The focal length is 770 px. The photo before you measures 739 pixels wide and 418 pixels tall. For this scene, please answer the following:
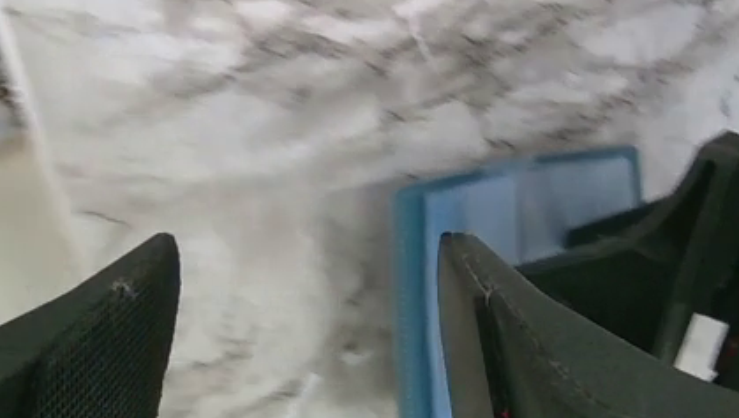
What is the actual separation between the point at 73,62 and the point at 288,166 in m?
0.088

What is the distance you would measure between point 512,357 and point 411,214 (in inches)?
7.59

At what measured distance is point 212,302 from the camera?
29.2 cm

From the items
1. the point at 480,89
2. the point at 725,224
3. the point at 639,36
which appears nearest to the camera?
the point at 725,224

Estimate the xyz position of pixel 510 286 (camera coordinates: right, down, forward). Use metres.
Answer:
(0.020, 0.011, 0.112)

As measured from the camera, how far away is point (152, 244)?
137mm

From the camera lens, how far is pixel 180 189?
0.921ft

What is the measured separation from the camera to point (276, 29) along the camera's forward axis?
0.288m

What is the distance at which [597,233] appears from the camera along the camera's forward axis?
1.124 feet

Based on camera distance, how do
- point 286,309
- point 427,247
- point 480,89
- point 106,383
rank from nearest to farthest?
point 106,383, point 427,247, point 286,309, point 480,89

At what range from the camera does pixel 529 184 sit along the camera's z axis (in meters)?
0.344

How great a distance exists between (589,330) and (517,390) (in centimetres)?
1.7

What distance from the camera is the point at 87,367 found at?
0.092 m

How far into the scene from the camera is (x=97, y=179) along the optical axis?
0.268m

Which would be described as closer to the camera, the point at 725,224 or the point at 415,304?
the point at 725,224

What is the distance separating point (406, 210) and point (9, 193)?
0.138 metres

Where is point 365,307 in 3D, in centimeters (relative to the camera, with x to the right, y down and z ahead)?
(-0.2, 4.0, 32.0)

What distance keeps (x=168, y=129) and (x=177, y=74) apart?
0.020 metres

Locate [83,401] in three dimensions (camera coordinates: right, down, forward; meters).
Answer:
(-0.034, 0.023, 0.092)

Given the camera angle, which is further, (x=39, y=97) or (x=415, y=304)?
(x=415, y=304)

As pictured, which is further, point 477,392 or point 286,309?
point 286,309

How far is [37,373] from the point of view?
8.1cm

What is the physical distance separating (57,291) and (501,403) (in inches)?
8.37
